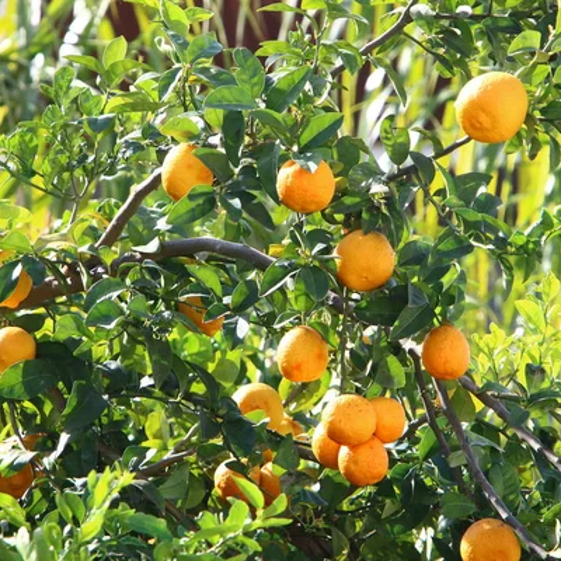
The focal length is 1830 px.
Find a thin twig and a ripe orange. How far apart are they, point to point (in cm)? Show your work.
Thin twig: pixel (483, 477), depth ≈ 192.9 cm
Ripe orange: pixel (491, 107), depth ≈ 190.5 cm
Offset across the image ≈ 38.8 cm
Depth offset = 192.9 - 190.5 = 2.4 cm
Distance = sqrt(offset across the image^2 + depth offset^2) = sqrt(38.8^2 + 2.4^2) = 38.9 cm
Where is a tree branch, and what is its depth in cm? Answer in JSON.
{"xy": [543, 448], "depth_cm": 202.9}
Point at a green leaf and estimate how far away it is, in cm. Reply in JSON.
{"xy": [20, 382], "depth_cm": 196.1}
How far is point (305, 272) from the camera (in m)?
1.867
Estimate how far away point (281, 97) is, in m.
1.857
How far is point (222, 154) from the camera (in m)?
1.880
